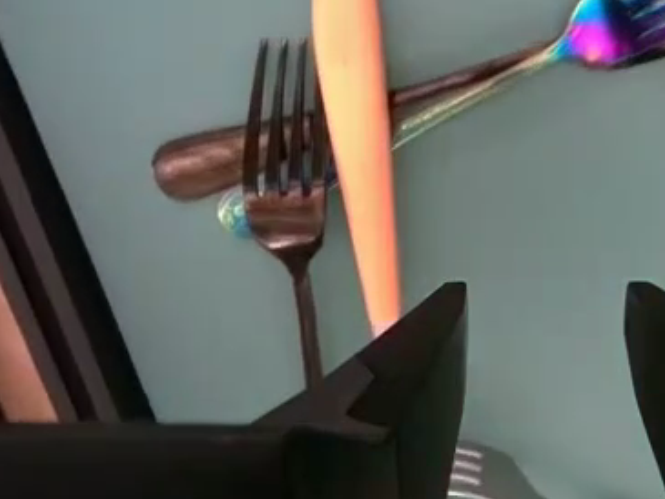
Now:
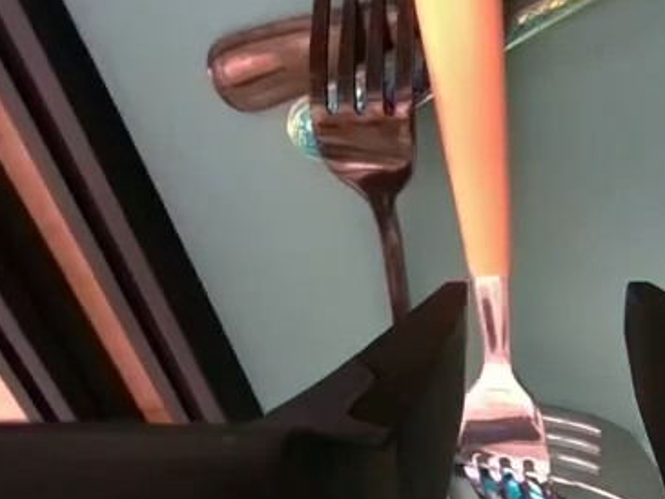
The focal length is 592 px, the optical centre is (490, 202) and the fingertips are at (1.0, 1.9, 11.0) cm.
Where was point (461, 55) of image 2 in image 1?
[361, 153]
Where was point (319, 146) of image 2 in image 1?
[249, 224]
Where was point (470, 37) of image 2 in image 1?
[367, 140]
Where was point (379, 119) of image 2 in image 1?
[298, 201]
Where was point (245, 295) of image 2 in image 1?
[165, 359]
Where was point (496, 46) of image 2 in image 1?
[385, 146]
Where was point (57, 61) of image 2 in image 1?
[20, 155]
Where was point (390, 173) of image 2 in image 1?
[306, 243]
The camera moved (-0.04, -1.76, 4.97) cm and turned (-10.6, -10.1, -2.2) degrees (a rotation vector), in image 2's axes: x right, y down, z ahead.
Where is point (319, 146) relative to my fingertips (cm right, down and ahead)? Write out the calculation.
Same point in image 1: (249, 224)
Lens distortion: small
With the camera's turn undone = (249, 224) rotated by (10.6, 10.1, 2.2) degrees = (363, 108)
Parallax in x = 363 - 319 = 44 px
Pixels from centre = 363 - 490 = -127 px
Depth = (focal length * move right - pixels from centre * move ahead) / parallax = (592 * (-0.04) - (-127) * 4.97) / 44 = (-23.68 - (-631.19)) / 44 = 607.51 / 44 = 13.8 cm
Right of the camera = (x - centre x) * depth / focal length = (319 - 490) * 13.8 / 592 = -4.0 cm
Down from the camera = (y - centre y) * depth / focal length = (146 - 202) * 13.8 / 592 = -1.3 cm
From the fingertips = (right, down, depth) - fingertips = (-4.0, -1.3, 13.8) - (1.0, 1.9, 11.0) = (-5.0, -3.2, 2.8) cm
Is that point where the fingertips would close? no
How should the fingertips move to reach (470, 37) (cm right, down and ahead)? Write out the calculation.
Same point in image 1: (367, 140)
Lens distortion: small
With the camera's turn undone = (367, 140) rotated by (10.6, 10.1, 2.2) degrees = (475, 25)
Parallax in y = 25 - 37 = -12 px
Pixels from centre = 25 - 202 = -177 px
Depth = (focal length * move down - pixels from centre * move ahead) / parallax = (592 * (-1.76) - (-177) * 4.97) / (-12) = (-1041.92 - (-879.69)) / (-12) = -162.23 / (-12) = 13.5 cm
Right of the camera = (x - centre x) * depth / focal length = (470 - 490) * 13.5 / 592 = -0.5 cm
Down from the camera = (y - centre y) * depth / focal length = (37 - 202) * 13.5 / 592 = -3.8 cm
From the fingertips = (right, down, depth) - fingertips = (-0.5, -3.8, 13.5) - (1.0, 1.9, 11.0) = (-1.5, -5.7, 2.5) cm
Is that point where the fingertips would close? no
